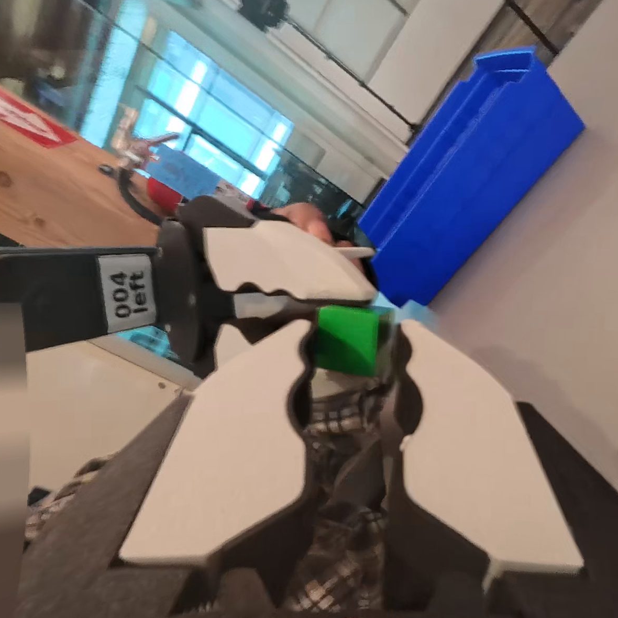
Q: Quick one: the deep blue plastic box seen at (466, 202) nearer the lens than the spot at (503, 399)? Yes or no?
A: no
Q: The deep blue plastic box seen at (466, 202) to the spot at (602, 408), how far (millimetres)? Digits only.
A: 299
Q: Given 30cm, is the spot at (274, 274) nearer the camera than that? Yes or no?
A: yes
